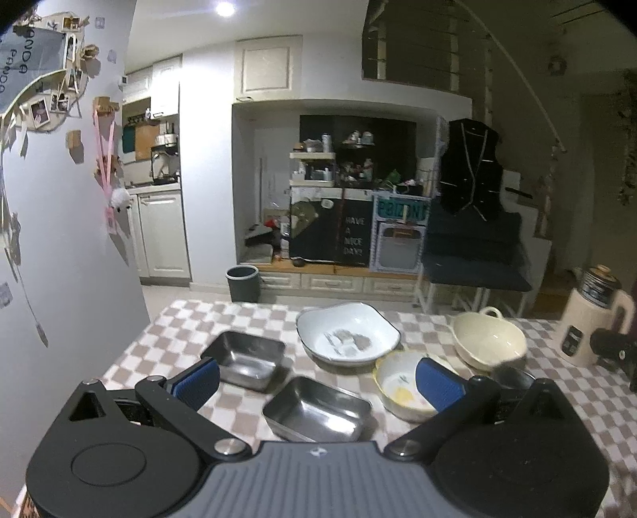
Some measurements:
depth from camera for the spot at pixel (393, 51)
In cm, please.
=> 143.2 centimetres.
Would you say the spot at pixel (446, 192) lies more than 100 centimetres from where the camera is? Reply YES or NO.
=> YES.
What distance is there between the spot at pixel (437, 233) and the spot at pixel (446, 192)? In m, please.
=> 0.291 metres.
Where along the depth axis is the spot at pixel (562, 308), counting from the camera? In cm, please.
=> 206.3 centimetres.
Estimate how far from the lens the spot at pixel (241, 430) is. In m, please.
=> 0.392 metres.
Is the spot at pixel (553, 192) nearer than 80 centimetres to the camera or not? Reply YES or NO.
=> NO.
